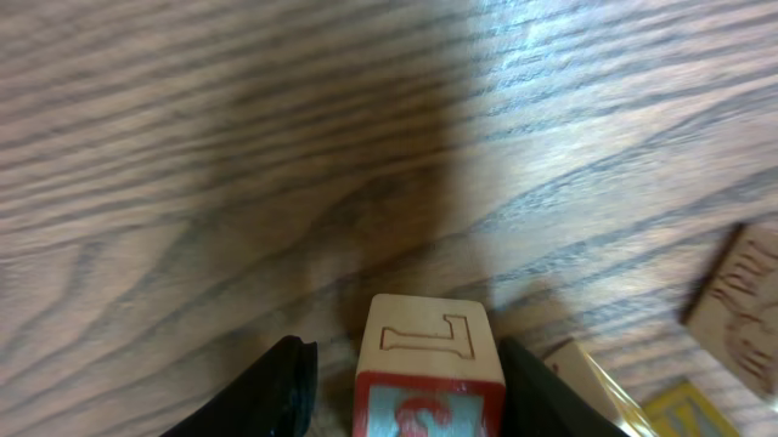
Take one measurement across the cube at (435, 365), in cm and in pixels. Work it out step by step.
True span ≈ 2.8 cm
Edge pixels: (359, 365), (500, 365)
Apparent span = 500 - 359 = 141 px
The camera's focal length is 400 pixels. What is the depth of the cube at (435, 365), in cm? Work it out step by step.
Depth = focal length · true span / apparent span = 400 · 2.8 / 141 = 7.9 cm
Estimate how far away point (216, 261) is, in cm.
10.7
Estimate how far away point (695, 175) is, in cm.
9.0
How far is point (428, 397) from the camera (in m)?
0.076
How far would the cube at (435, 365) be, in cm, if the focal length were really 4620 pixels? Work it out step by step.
Depth = focal length · true span / apparent span = 4620 · 2.8 / 141 = 91.7 cm
